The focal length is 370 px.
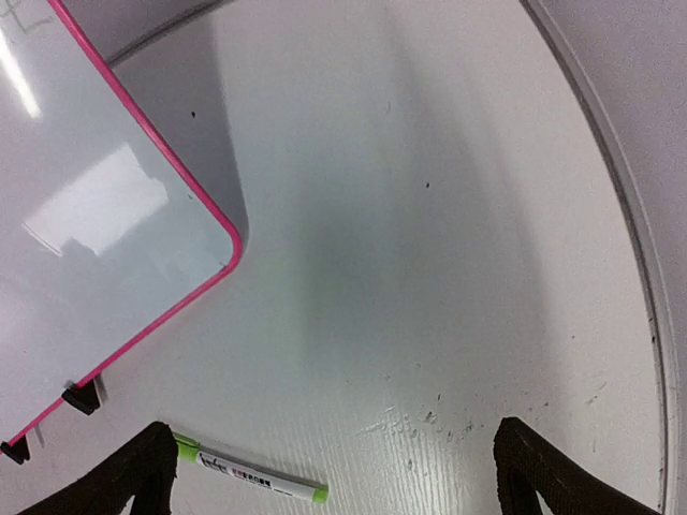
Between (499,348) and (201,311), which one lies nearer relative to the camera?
(499,348)

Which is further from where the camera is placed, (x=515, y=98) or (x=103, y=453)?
(x=103, y=453)

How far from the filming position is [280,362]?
0.238 m

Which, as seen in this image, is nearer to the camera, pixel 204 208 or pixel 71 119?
pixel 71 119

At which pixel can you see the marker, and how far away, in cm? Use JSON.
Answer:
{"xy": [249, 479], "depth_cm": 23.0}

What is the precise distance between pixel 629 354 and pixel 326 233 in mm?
218

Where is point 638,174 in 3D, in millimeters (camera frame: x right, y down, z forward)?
(204, -57, 186)

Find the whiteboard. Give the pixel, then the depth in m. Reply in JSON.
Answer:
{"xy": [97, 215], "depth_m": 0.198}

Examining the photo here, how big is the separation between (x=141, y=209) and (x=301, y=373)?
147 millimetres

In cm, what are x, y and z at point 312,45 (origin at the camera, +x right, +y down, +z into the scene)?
(-1.9, -17.9, 27.5)

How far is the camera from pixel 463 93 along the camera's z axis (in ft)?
0.766

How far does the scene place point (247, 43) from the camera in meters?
0.296

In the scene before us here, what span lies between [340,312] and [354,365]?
3.5cm

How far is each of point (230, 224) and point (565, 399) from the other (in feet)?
0.798

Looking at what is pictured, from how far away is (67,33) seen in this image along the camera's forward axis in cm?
13.8

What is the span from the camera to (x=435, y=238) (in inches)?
8.83

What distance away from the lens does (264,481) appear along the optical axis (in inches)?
8.93

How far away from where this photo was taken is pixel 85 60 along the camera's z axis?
15.0 cm

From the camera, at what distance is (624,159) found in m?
0.195
